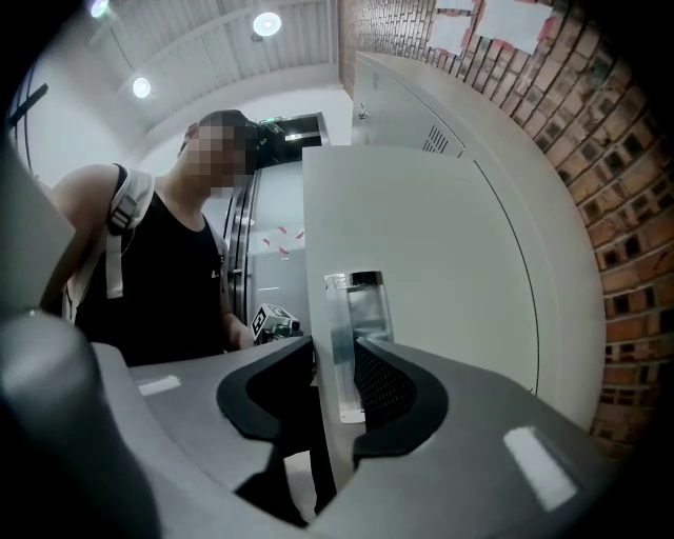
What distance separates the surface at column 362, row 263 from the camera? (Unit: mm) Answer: 127 millimetres
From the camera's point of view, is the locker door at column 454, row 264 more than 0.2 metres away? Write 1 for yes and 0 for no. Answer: 0
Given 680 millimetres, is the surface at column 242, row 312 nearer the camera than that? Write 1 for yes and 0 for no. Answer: 0
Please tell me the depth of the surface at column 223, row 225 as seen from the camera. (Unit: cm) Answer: 135.5 centimetres
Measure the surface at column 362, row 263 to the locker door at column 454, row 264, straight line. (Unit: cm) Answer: 9.0 centimetres
